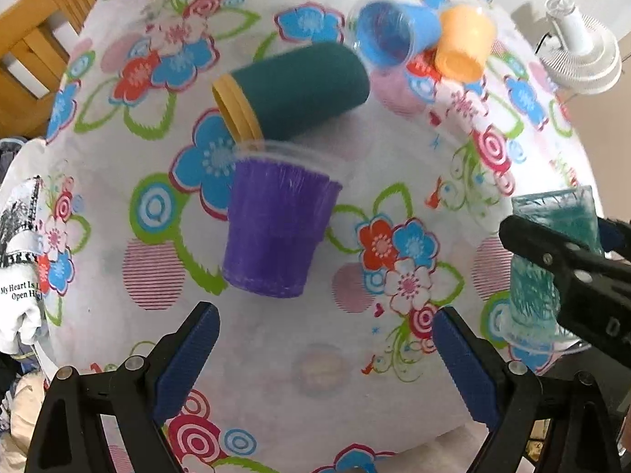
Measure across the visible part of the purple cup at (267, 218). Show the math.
True size ≈ 5.8 cm
Edges: (227, 212), (326, 228)
Apparent size = √((326 − 227)² + (228 − 212)²) = 100 px
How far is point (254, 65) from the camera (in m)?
0.169
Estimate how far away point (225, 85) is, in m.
0.160
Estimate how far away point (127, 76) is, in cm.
21.1
